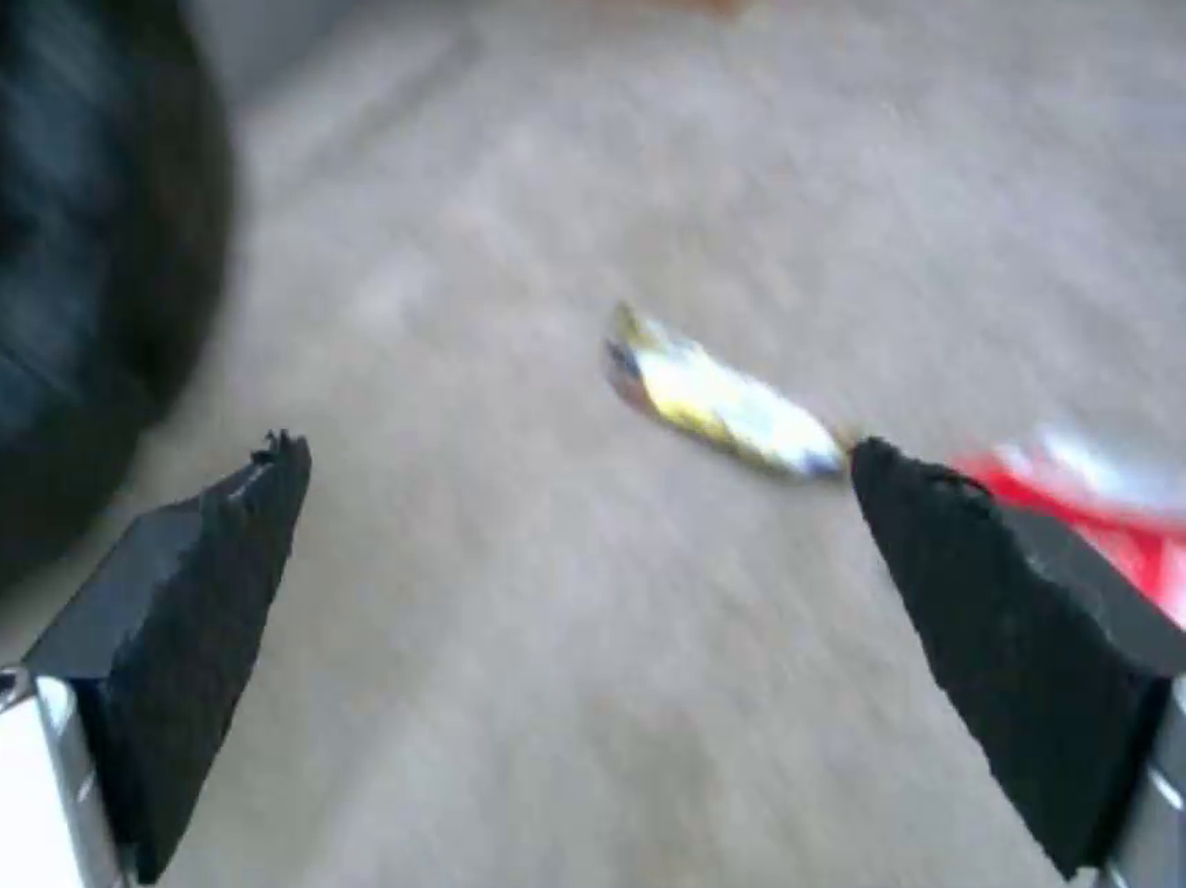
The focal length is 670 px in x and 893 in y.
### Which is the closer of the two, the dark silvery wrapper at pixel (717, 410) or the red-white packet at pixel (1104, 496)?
the red-white packet

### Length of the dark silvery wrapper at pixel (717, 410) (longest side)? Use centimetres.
about 19.6 cm

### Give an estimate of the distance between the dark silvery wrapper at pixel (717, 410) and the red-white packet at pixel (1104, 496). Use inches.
about 8.7 in

